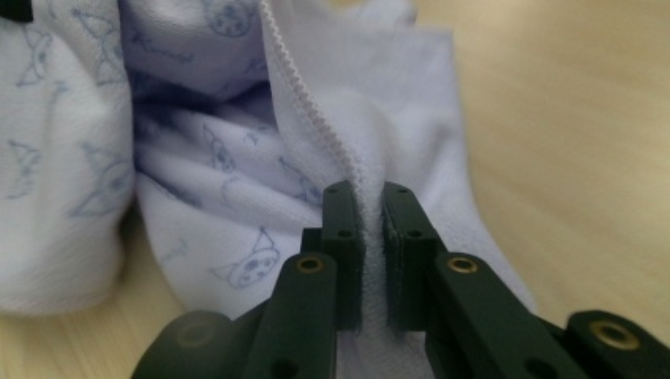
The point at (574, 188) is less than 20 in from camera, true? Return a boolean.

True

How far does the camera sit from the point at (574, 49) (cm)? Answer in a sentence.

From the viewpoint of this photo, the point at (574, 49) is 23.5 cm away.

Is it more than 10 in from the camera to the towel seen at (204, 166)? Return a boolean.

False

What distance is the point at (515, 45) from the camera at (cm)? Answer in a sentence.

The point at (515, 45) sits 24.5 cm from the camera.

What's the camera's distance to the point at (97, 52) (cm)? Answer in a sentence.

Relative to the camera, the point at (97, 52) sits at a depth of 12.7 cm.

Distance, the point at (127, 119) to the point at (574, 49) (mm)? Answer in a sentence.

Measured point to point, the point at (127, 119) and the point at (574, 49) are 277 mm apart.

